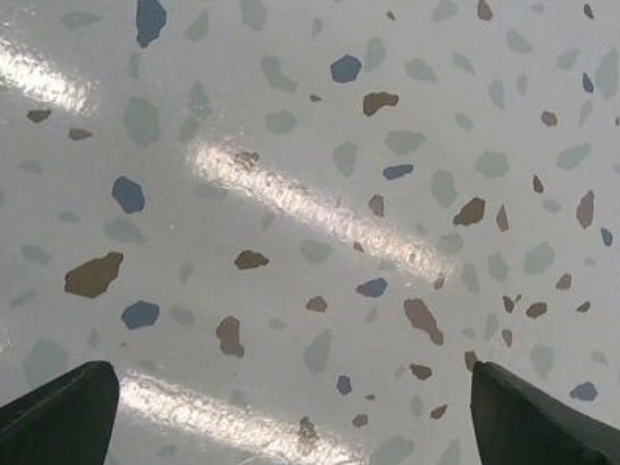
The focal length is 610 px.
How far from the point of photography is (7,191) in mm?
245

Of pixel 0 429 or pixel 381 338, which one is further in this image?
pixel 381 338

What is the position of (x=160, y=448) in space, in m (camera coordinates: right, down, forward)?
(-0.066, 0.096, 0.266)

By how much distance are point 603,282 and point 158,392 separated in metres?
0.248

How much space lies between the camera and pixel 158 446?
0.266 m

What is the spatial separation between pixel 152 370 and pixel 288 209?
0.307ft

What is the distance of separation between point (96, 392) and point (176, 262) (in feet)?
0.446

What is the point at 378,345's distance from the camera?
0.975 ft

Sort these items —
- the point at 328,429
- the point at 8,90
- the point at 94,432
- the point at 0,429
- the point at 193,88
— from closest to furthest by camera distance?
the point at 0,429 < the point at 94,432 < the point at 8,90 < the point at 193,88 < the point at 328,429

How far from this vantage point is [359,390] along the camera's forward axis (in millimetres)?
295

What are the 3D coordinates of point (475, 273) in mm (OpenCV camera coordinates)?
(85, 21, 313)

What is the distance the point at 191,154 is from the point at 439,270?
13.3cm

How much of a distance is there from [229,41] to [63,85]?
71 millimetres

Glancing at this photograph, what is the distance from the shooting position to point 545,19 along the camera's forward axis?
12.64 inches

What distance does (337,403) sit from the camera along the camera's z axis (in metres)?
0.291

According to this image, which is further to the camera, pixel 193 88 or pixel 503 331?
pixel 503 331

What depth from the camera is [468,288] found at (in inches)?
12.28

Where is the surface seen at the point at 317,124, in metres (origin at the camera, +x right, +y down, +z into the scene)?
(0.003, -0.049, 0.284)

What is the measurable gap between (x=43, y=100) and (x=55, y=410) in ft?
0.563

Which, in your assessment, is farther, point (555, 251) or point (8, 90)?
point (555, 251)

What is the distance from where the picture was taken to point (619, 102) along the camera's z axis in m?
0.338

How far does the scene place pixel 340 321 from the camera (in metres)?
0.291

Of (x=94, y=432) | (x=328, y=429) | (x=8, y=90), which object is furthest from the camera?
(x=328, y=429)
